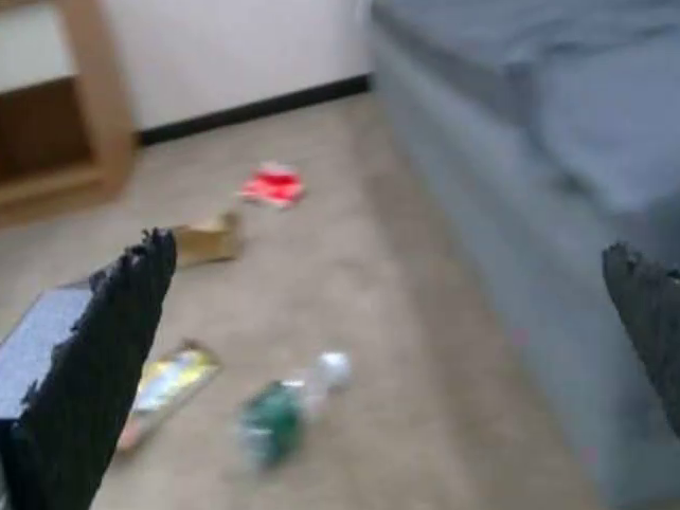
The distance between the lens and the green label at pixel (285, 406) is 63.6 cm.
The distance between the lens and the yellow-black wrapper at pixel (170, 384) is 78.9 cm.
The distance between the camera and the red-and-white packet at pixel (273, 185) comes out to 127.0 cm.
